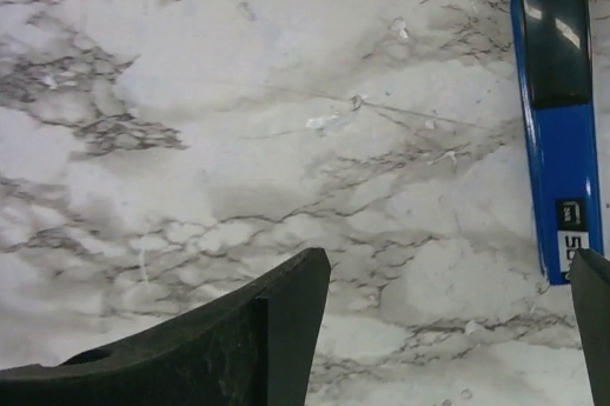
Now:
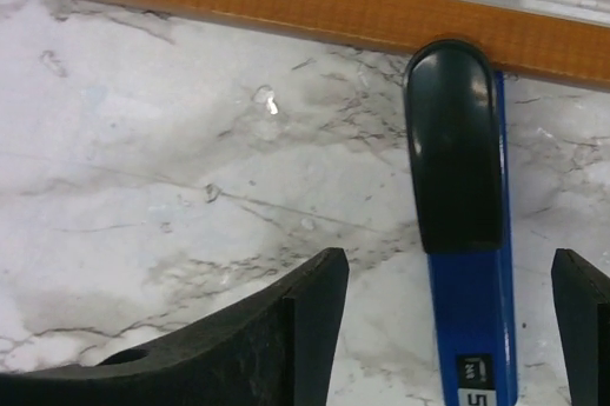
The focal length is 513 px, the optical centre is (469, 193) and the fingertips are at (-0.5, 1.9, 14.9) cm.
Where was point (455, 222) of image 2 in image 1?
[555, 80]
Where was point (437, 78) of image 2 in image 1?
out of view
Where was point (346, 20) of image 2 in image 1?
out of view
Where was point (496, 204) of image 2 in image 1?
[586, 64]
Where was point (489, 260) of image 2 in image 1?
[582, 113]
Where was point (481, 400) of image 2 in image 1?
[576, 242]
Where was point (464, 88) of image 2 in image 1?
out of view
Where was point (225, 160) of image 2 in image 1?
[367, 77]
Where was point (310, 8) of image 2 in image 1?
out of view
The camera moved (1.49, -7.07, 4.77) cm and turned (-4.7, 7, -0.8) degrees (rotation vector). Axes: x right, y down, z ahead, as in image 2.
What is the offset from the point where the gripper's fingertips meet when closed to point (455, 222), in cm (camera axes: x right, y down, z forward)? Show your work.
In image 1: (555, 80)
Lens distortion: small
Corrected for the turn = (555, 80) rotated by (4.7, -7, 0.8) degrees = (495, 38)
Disparity in y = 38 - 222 = -184 px
Pixels from centre = 38 - 193 = -155 px
Depth = (focal length · move down - pixels from centre · move ahead) / disparity = (513 · (-7.07) - (-155) · 4.77) / (-184) = (-3626.91 - (-739.35)) / (-184) = -2887.56 / (-184) = 15.7 cm
Right of the camera = (x - centre x) · depth / focal length = (455 - 469) · 15.7 / 513 = -0.4 cm
Down from the camera = (y - centre y) · depth / focal length = (222 - 193) · 15.7 / 513 = 0.9 cm
Offset = (right, down, depth) - fingertips = (-0.4, 0.9, 15.7) - (-0.5, 1.9, 14.9) = (0.1, -1.0, 0.8) cm
Between the fingers? maybe
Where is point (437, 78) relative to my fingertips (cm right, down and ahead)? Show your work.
In image 1: out of view, so can't triangulate
Depth ≈ 14.3 cm
Right of the camera = (x - centre x) · depth / focal length = (437 - 469) · 14.3 / 513 = -0.9 cm
Down from the camera = (y - centre y) · depth / focal length = (78 - 193) · 14.3 / 513 = -3.2 cm
Offset = (right, down, depth) - fingertips = (-0.9, -3.2, 14.3) - (-0.5, 1.9, 14.9) = (-0.4, -5.1, -0.6) cm
Between the fingers? no
